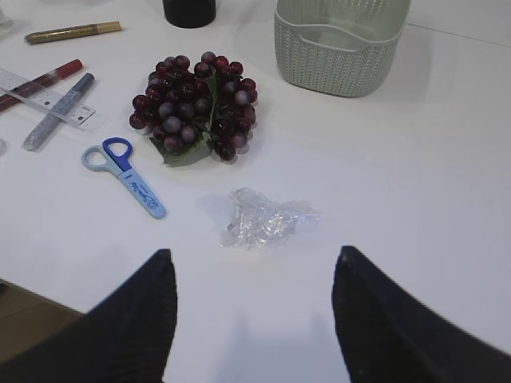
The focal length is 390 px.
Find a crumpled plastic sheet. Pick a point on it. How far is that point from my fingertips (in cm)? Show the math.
Where the fingertips would meet: at (253, 258), depth ≈ 12.1 cm
Crumpled plastic sheet: at (263, 217), depth ≈ 38.7 cm
Forward = object depth - fingertip depth = 38.7 - 12.1 = 26.6 cm
Right of the fingertips ≈ 0.8 cm
Down from the fingertips ≈ 1.5 cm
Straight-line distance = √(forward² + right² + down²) = √(26.6² + 0.8² + 1.5²) = 26.7 cm
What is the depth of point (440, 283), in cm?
35.6
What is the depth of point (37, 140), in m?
0.436
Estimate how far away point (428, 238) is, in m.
0.385
